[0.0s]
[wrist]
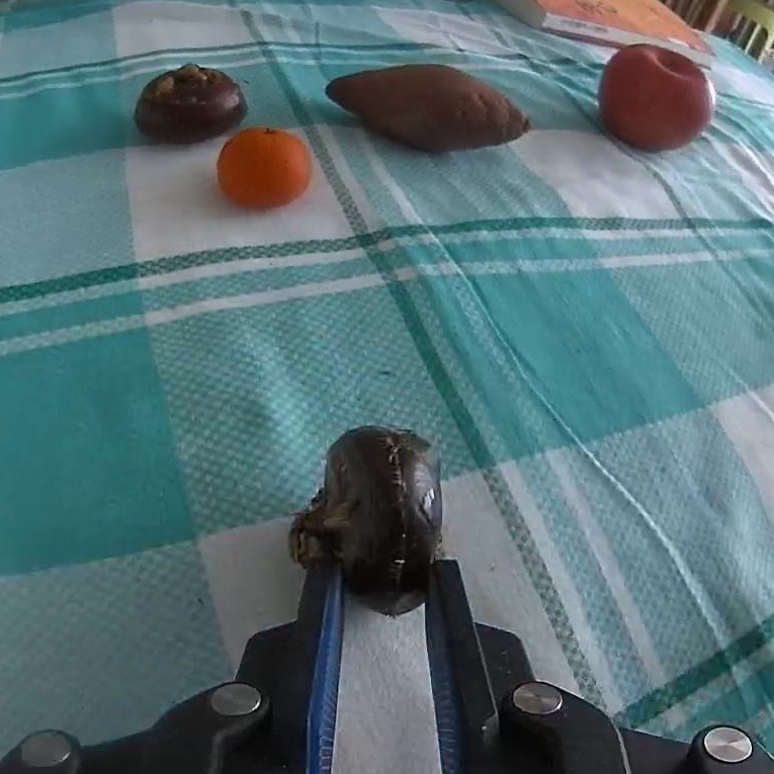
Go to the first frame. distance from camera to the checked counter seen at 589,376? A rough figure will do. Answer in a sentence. The depth is 202 mm.
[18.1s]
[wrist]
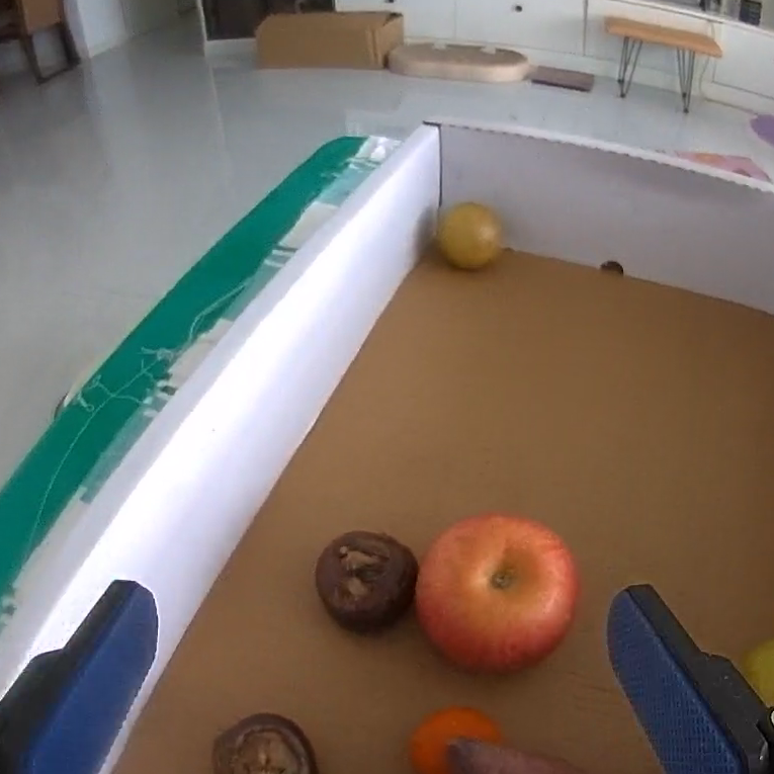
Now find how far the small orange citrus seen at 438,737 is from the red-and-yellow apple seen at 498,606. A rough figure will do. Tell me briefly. About 55 mm apart.
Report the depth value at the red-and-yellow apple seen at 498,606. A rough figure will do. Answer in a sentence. It's about 225 mm away.
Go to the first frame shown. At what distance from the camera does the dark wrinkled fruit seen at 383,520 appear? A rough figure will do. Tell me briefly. About 114 mm from the camera.
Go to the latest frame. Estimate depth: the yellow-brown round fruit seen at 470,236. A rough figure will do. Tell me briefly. Roughly 426 mm from the viewpoint.
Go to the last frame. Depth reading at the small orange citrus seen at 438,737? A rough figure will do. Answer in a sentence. Its depth is about 212 mm.
